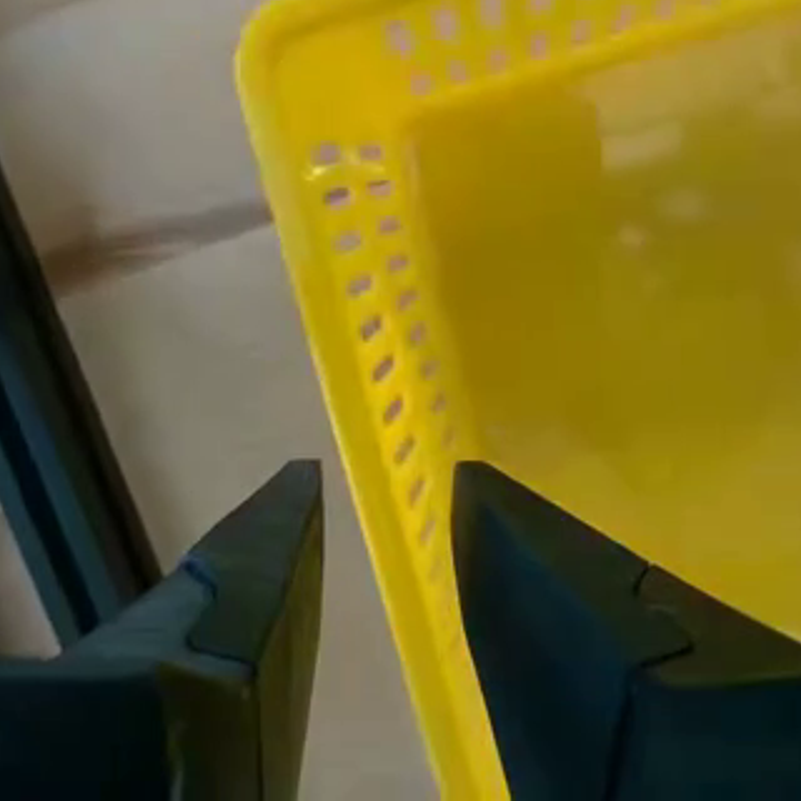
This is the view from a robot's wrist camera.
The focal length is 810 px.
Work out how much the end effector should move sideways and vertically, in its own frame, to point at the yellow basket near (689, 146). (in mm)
right by 63, up by 40
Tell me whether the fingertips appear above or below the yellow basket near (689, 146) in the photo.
below
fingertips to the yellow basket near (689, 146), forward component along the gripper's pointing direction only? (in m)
0.071
